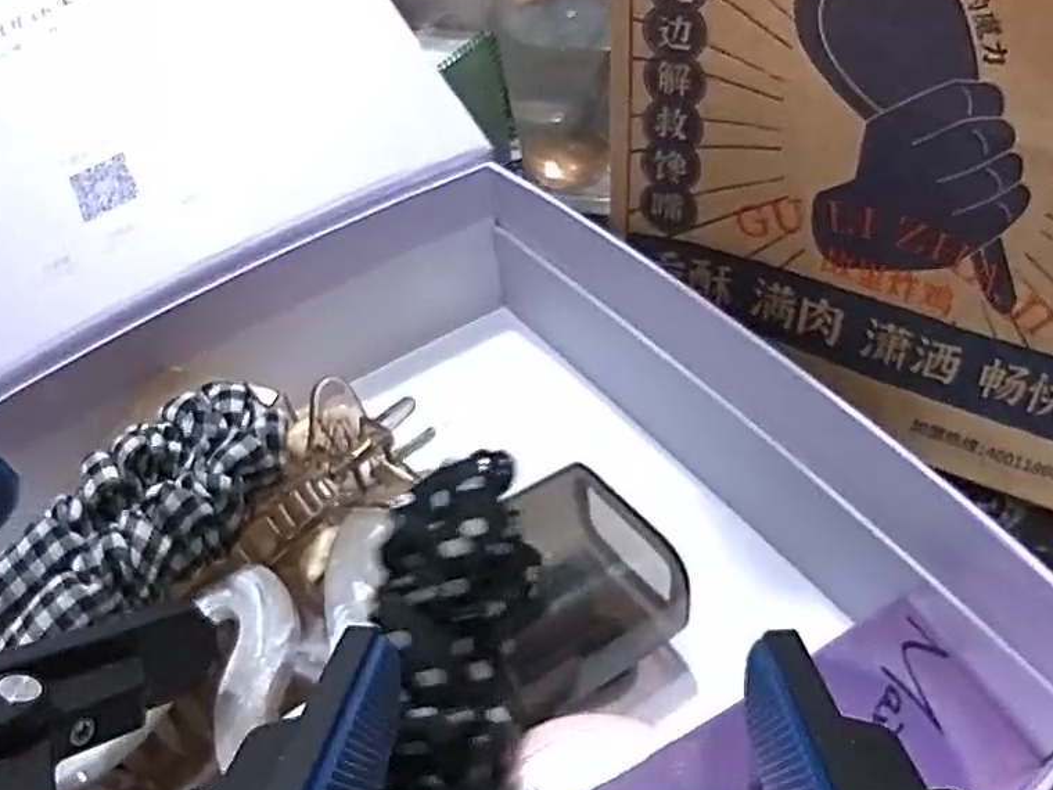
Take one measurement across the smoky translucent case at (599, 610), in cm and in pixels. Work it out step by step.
True span: about 4.7 cm
Endpoints: (597, 475), (601, 690)
Apparent span = sqrt((601 - 597)^2 + (690 - 475)^2) = 215 px
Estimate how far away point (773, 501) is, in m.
0.198
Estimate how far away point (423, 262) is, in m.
0.255
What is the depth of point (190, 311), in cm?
21.7
